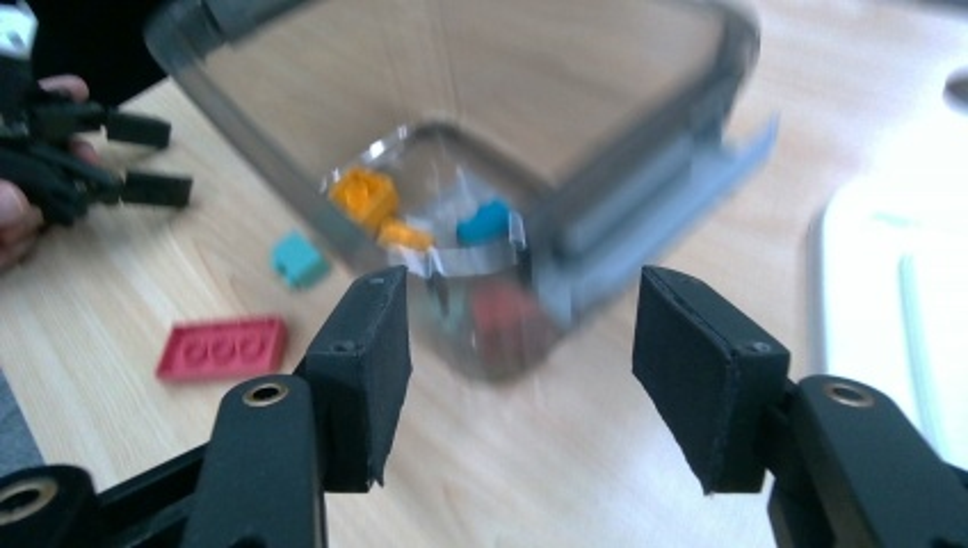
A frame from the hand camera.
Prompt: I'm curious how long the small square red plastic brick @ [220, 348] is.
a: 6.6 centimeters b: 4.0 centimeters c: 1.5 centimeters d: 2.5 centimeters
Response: a

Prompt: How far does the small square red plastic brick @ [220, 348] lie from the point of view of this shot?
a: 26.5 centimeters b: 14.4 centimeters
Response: a

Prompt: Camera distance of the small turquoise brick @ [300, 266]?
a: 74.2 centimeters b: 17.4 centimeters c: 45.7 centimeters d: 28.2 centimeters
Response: d

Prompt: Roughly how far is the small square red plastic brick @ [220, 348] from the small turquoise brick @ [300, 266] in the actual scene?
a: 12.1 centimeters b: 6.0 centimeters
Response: b

